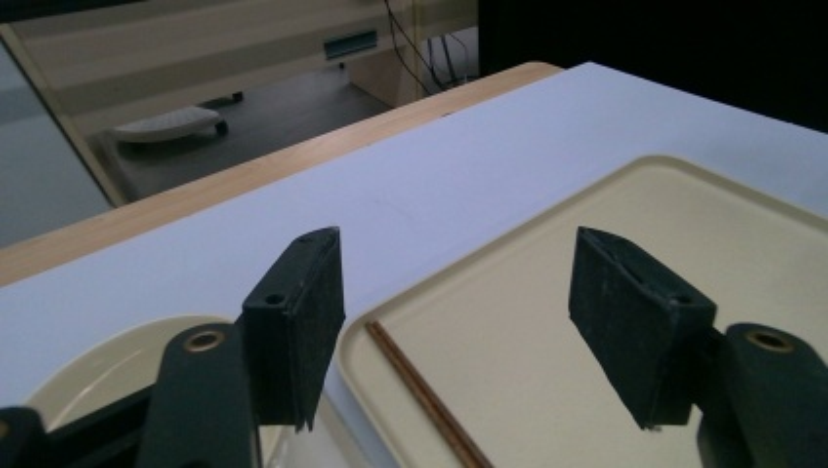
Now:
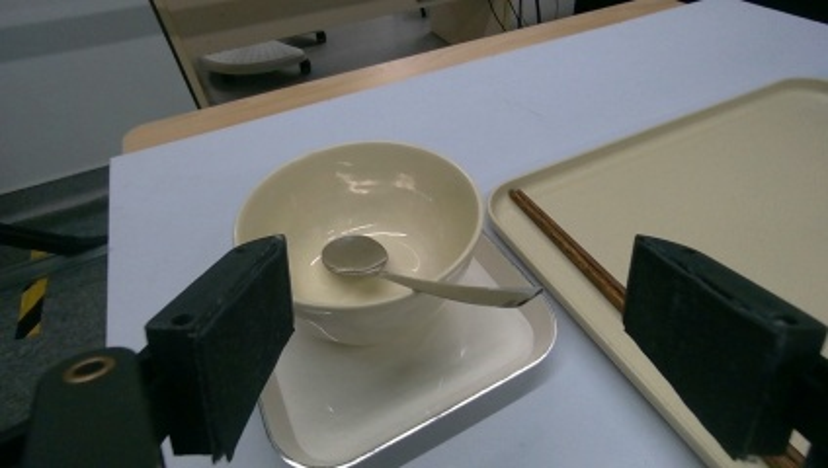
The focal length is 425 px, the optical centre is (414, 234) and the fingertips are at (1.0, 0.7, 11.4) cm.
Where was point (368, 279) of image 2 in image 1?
out of view
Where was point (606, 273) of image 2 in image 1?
[457, 428]
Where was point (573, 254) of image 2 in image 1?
[425, 404]
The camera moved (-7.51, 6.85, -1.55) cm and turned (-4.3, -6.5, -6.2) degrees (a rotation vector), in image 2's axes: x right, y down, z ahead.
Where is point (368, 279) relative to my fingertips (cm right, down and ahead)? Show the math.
Same point in image 1: out of view, so can't triangulate
Estimated depth ≈ 24.4 cm
Right of the camera = (x - centre x) * depth / focal length = (368 - 414) * 24.4 / 425 = -2.6 cm
Down from the camera = (y - centre y) * depth / focal length = (279 - 234) * 24.4 / 425 = 2.6 cm
Offset = (right, down, depth) - fingertips = (-2.6, 2.6, 24.4) - (1.0, 0.7, 11.4) = (-3.6, 1.9, 13.0) cm
Would the fingertips close on that exact spot? no
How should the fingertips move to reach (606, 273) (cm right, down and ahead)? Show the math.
Same point in image 1: (457, 428)
Lens distortion: small
Corrected for the turn = (457, 428) rotated by (4.3, 6.5, 6.2) degrees = (485, 399)
Parallax in y = 399 - 273 = 126 px
Pixels from centre = 399 - 234 = 165 px
Depth = (focal length * move down - pixels from centre * move ahead) / parallax = (425 * 6.85 - 165 * (-1.55)) / 126 = (2911.25 - (-255.75)) / 126 = 3167 / 126 = 25.1 cm
Right of the camera = (x - centre x) * depth / focal length = (606 - 414) * 25.1 / 425 = 11.3 cm
Down from the camera = (y - centre y) * depth / focal length = (273 - 234) * 25.1 / 425 = 2.3 cm
Offset = (right, down, depth) - fingertips = (11.3, 2.3, 25.1) - (1.0, 0.7, 11.4) = (10.3, 1.6, 13.7) cm
Would the fingertips close on that exact spot? no
